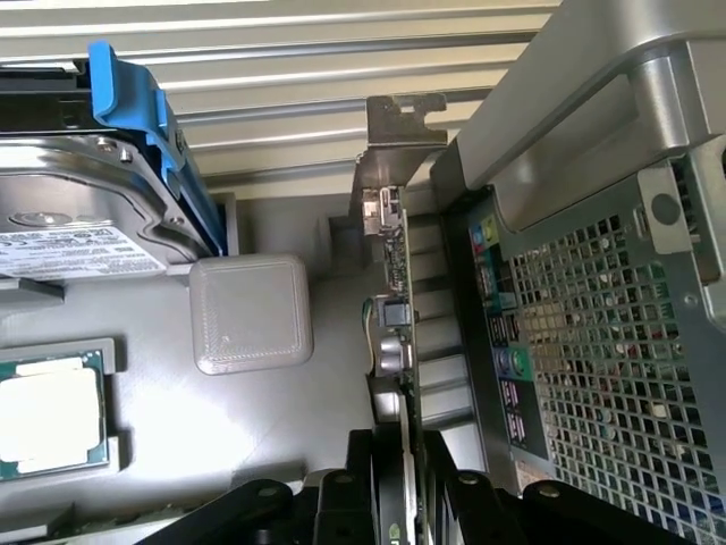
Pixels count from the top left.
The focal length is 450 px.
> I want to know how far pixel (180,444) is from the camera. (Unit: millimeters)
~230 millimeters
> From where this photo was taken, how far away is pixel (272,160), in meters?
~0.266 meters
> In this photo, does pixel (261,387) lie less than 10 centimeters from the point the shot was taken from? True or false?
false
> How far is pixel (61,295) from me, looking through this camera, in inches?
~9.2 inches
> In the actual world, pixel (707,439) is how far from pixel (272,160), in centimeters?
~23.7 centimeters
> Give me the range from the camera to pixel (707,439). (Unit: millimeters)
~126 millimeters
